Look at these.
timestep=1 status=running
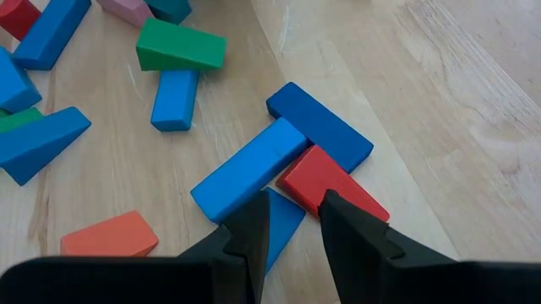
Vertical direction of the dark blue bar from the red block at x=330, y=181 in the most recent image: up
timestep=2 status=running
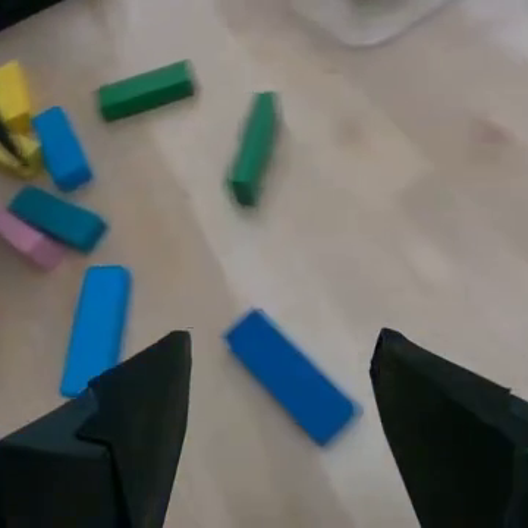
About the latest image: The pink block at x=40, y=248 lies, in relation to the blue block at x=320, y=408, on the left side of it in the image.
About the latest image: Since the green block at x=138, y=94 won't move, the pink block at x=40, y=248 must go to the right in the image to meet it.
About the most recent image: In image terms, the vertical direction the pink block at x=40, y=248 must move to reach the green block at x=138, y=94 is up.
